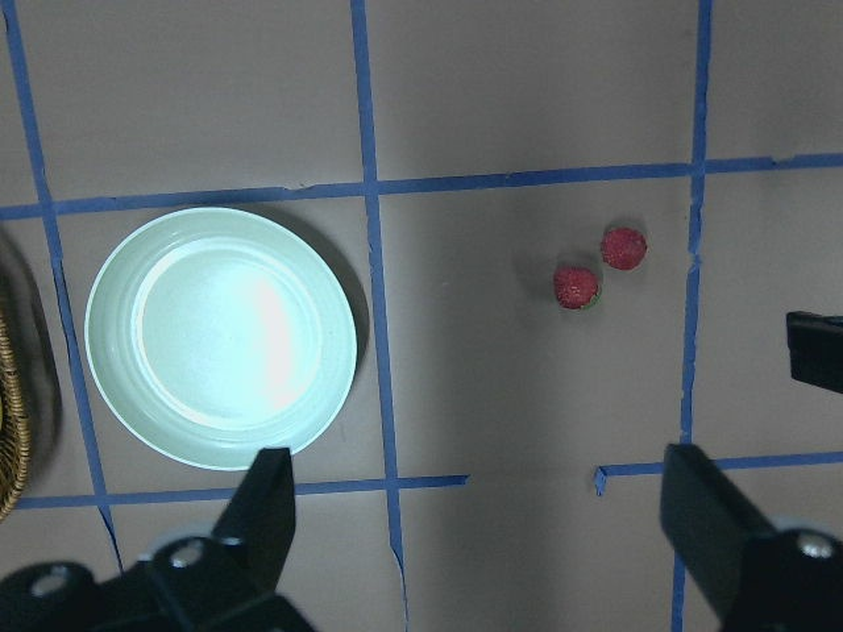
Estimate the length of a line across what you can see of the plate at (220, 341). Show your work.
Physical span: about 19.8 cm
Opposite edges: (93, 377), (344, 297)
Span in pixels = sqrt((344 - 93)^2 + (377 - 297)^2) = 263 px
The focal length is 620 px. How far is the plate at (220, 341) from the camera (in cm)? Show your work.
Distance from the camera = focal length * physical span / span in pixels = 620 * 19.8 / 263 = 46.7 cm
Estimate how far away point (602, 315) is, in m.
0.476
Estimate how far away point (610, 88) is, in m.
0.436
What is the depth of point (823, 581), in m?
0.093
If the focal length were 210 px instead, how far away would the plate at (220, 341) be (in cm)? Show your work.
Distance from the camera = focal length * physical span / span in pixels = 210 * 19.8 / 263 = 15.8 cm
